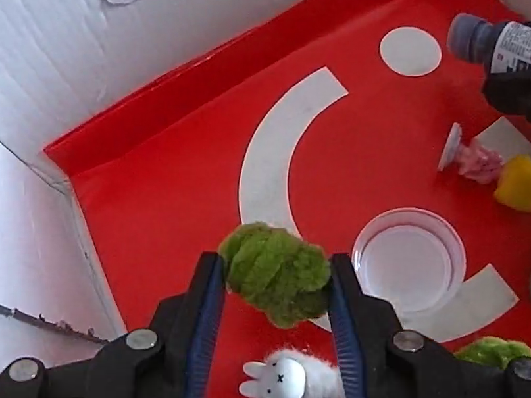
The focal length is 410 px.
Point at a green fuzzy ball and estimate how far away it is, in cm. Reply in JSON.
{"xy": [279, 272], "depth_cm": 10.9}
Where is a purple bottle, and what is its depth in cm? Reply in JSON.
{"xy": [509, 46], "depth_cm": 13.9}
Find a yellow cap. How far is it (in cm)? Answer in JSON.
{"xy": [524, 183], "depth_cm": 13.5}
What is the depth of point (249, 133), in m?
0.18
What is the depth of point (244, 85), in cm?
19.2
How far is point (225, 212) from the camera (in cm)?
16.3
